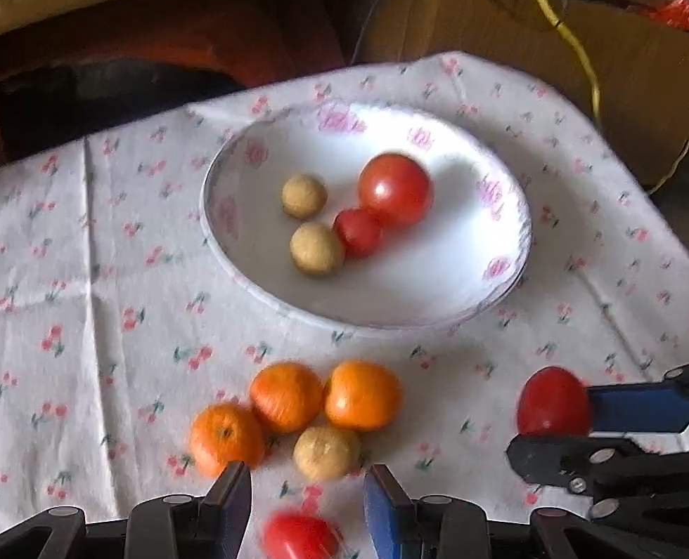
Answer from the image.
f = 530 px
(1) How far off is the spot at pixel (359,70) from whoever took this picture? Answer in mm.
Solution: 383 mm
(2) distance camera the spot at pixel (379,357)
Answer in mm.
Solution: 260 mm
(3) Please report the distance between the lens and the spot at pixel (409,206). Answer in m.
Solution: 0.283 m
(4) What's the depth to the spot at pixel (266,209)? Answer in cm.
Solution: 30.0 cm
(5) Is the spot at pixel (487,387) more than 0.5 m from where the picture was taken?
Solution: no
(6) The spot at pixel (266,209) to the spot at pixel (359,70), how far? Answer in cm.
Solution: 15.7 cm
